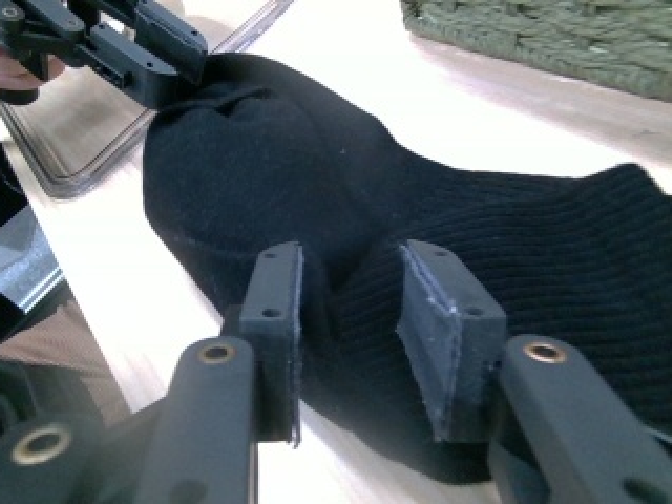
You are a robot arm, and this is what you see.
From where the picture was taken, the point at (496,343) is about 7 cm away.
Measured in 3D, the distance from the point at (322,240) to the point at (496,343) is 9 cm.
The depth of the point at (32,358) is 32 cm.
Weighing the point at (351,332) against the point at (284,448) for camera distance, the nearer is the point at (351,332).
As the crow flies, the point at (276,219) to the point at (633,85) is 13 cm.
